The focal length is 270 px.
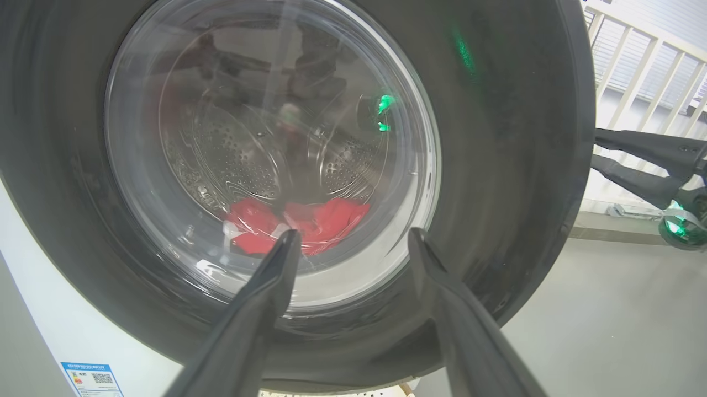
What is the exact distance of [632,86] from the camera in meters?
1.166

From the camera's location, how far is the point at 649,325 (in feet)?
2.905

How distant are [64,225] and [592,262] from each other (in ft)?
5.605

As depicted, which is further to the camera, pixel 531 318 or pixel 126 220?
pixel 531 318

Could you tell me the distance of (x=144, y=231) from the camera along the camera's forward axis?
0.302 meters

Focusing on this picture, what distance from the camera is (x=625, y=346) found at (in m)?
0.790

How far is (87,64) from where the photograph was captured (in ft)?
0.694

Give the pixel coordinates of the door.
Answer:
(497, 165)

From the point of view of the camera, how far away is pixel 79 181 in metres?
0.245

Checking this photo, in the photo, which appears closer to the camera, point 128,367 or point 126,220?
point 126,220

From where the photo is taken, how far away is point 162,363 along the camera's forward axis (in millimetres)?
391

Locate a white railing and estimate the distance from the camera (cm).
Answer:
(636, 60), 112.1 cm

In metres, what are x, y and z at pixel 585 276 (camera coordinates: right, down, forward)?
(0.983, 0.273, 1.108)

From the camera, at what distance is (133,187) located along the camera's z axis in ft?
0.943

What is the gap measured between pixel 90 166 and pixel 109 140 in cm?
3.1

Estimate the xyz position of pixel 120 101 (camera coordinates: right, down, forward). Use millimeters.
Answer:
(-229, -109, 250)

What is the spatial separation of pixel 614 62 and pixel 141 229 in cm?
175.5

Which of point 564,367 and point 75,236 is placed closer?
point 75,236

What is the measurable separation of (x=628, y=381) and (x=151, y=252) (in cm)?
112.2
